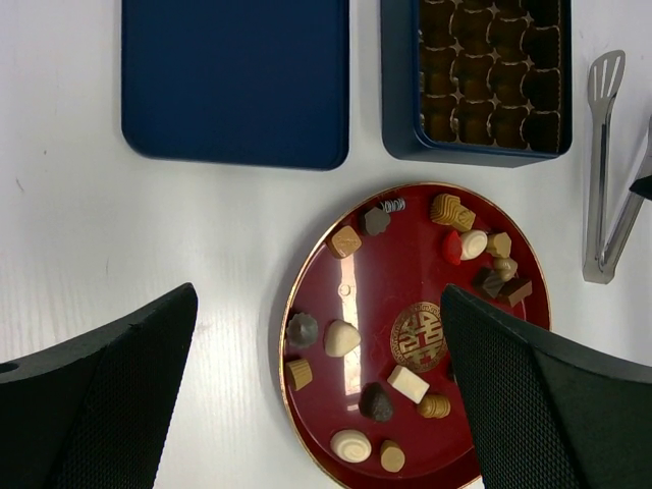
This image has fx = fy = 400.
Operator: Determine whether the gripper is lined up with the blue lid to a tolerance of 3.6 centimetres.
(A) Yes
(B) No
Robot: B
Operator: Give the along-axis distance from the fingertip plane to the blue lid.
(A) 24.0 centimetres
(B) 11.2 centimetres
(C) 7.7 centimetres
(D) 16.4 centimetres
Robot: A
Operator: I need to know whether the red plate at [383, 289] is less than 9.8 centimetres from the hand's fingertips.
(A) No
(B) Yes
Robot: A
